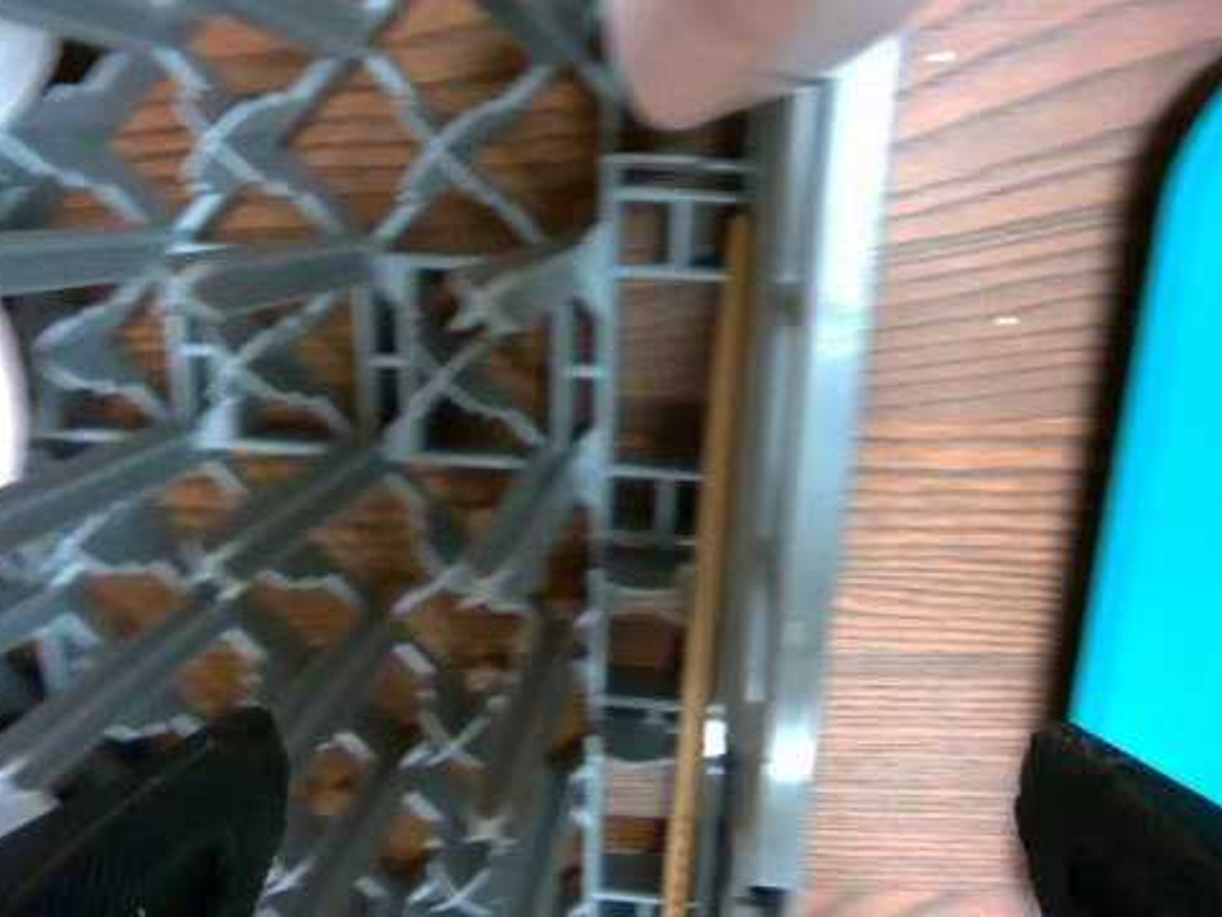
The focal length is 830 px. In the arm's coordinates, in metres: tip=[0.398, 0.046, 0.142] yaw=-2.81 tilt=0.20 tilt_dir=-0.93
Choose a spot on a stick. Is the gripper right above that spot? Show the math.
Stick: pixel (716, 485)
Where the gripper would land: (684, 453)
Offset right in the picture ~ 0.008 m
Offset up in the picture ~ -0.004 m
Picture right, in the arm's axes = (cos(yaw), sin(yaw)) = (cos(-2.81), sin(-2.81)) = (-0.946, -0.326)
Picture up, in the arm's axes = (-sin(yaw), cos(yaw)) = (0.326, -0.946)
Move = offset right * picture right + offset up * picture up = 0.008 * (-0.946, -0.326) + (-0.004) * (0.326, -0.946) = (-0.009, 0.001) m
Goal = tip + move = (0.398, 0.046) + (-0.009, 0.001) = (0.389, 0.047) m
Distance to move = sqrt((-0.009)**2 + 0.001**2) = 0.009 m
Lined up (within 0.02 m)? 0.009 < 0.02, so yes
